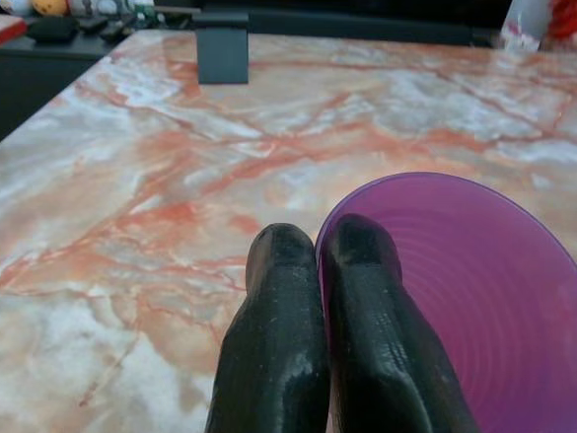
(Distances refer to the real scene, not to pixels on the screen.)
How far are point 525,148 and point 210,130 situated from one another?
33.9cm

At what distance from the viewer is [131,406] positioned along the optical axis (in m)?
0.20

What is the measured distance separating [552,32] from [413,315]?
59.33 inches

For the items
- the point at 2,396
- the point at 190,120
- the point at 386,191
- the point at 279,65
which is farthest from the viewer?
the point at 279,65

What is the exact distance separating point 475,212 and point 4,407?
23.2cm

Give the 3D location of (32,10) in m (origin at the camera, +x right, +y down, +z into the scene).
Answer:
(-0.828, -0.666, 1.297)

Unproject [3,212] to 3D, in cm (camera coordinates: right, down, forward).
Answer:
(-22.3, -0.3, 31.1)

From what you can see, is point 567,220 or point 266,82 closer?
point 567,220

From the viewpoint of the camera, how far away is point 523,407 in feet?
0.35

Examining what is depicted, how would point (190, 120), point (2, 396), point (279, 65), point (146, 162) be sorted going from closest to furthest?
point (2, 396), point (146, 162), point (190, 120), point (279, 65)

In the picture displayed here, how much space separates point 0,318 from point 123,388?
9.6cm

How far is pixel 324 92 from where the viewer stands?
0.53 metres

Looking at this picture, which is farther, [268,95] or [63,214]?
[268,95]

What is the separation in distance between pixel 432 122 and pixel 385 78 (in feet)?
0.48

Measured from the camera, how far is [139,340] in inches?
8.96

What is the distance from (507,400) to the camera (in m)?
0.11

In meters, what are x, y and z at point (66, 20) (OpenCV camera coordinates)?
(-0.651, -0.577, 1.177)

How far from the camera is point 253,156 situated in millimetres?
392

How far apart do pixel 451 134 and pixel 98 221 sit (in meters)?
0.37

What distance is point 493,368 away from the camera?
12.1 centimetres

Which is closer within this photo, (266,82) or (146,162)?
(146,162)

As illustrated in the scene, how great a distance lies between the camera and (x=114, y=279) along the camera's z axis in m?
0.26

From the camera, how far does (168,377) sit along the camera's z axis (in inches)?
8.31
